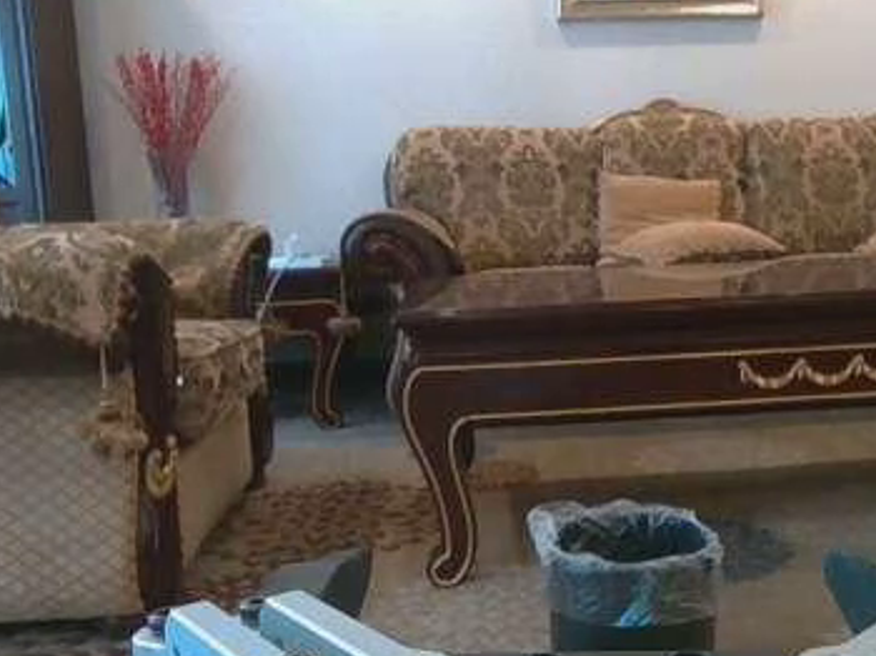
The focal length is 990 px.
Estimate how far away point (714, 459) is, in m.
2.614
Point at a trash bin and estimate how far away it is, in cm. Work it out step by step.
Pixel: (654, 572)
Opposite edges: (546, 575), (717, 575)
Size in pixels = 717 - 546 = 171 px
Real size: about 21.0 cm
Distance from the camera = focal length * real size / size in pixels = 990 * 21.0 / 171 = 121.6 cm
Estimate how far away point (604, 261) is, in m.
3.386
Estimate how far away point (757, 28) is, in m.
3.872
